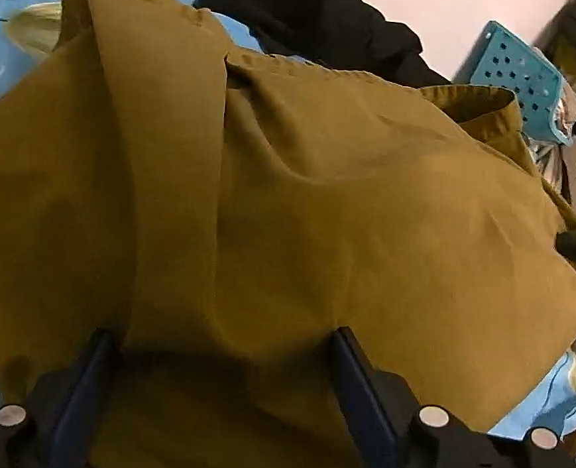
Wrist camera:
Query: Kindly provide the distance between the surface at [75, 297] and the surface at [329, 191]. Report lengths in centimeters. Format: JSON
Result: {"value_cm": 7.3}
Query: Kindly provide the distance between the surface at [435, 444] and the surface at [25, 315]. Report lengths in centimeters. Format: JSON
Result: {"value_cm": 9.8}
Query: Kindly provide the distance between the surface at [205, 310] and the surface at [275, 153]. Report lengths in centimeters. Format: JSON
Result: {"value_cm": 5.2}
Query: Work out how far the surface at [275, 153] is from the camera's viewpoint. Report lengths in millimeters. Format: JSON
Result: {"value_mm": 117}
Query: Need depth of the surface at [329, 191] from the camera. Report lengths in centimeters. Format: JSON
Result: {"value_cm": 11.4}
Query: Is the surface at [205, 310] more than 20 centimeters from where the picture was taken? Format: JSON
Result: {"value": false}
